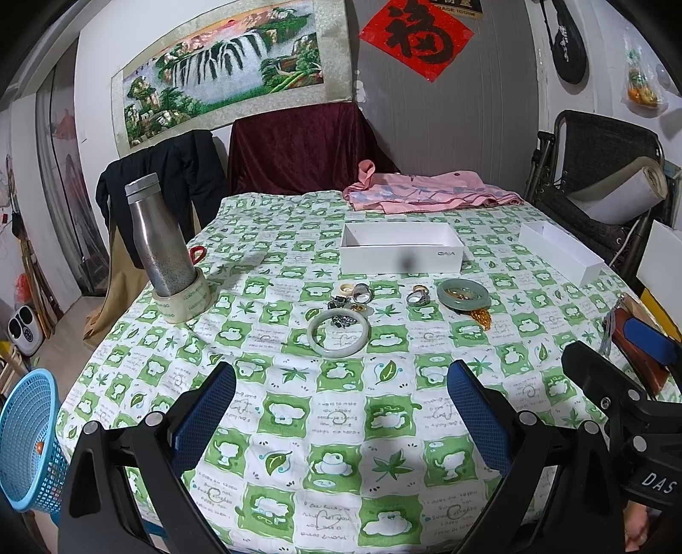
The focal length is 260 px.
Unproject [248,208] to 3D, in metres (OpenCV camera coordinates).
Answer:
(-0.289, -0.250, 0.740)

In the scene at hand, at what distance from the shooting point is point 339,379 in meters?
0.240

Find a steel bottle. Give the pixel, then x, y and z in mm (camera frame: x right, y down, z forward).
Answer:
[160, 239], at (-242, -67, 283)

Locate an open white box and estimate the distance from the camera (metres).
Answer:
[401,247], 0.363 metres

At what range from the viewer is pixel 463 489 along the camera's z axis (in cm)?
14.1

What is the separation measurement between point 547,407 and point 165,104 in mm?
1457

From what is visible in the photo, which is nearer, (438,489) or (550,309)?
(438,489)

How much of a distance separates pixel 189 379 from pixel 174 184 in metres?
0.849

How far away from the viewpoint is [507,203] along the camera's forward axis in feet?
2.112

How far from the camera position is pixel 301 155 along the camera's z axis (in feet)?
2.378

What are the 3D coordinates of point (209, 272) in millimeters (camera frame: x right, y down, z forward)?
(-241, -31, 432)

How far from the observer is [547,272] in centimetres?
35.6

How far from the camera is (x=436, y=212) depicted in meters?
0.586

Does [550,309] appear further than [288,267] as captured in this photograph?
No

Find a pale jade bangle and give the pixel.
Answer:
[338,333]

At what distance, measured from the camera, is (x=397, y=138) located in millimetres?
852

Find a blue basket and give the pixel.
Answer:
(28, 443)

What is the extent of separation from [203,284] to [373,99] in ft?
2.849

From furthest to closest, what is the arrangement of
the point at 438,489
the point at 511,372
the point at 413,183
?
1. the point at 413,183
2. the point at 511,372
3. the point at 438,489

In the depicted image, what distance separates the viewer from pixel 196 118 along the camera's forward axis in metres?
0.788

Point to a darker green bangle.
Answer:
(463, 294)

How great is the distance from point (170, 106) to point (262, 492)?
51.79 inches
